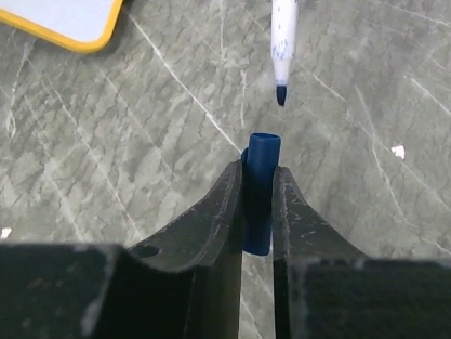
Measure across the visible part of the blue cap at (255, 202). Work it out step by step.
Actual size ≈ 4.1 cm
Edge pixels: (250, 254), (262, 133)
Size in the image = √((262 - 250)² + (254 - 133)²) = 122 px
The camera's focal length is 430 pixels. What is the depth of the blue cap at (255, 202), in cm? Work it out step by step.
Depth = focal length · actual size / size in the image = 430 · 4.1 / 122 = 14.5 cm
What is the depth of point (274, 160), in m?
0.144
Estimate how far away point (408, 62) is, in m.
0.303
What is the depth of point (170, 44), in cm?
31.5
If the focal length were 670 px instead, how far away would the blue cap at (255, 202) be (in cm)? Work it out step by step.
Depth = focal length · actual size / size in the image = 670 · 4.1 / 122 = 22.5 cm
